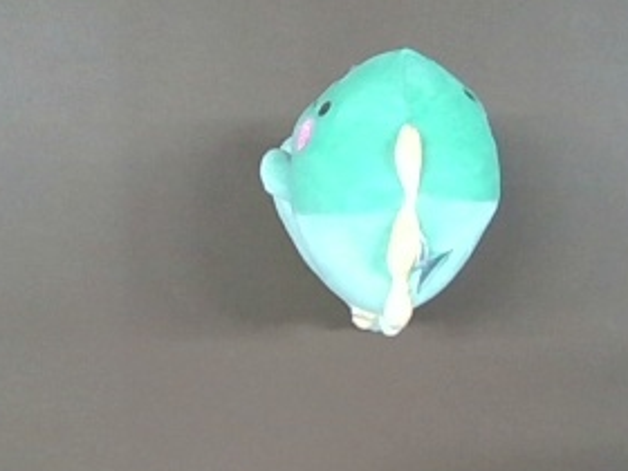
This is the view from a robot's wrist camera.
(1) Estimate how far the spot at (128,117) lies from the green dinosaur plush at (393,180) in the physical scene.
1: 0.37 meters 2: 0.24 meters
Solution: 2: 0.24 meters
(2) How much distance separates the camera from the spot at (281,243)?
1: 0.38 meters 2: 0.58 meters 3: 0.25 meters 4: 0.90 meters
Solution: 2: 0.58 meters
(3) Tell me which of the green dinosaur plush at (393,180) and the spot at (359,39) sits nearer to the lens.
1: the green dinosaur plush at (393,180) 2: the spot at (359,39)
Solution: 1: the green dinosaur plush at (393,180)
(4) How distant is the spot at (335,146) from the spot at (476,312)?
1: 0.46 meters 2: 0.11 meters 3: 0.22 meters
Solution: 3: 0.22 meters
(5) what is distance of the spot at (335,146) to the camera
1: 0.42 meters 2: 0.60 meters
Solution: 1: 0.42 meters
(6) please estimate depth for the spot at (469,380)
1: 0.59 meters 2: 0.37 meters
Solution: 1: 0.59 meters
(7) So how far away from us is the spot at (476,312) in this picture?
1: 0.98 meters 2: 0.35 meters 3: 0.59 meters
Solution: 3: 0.59 meters
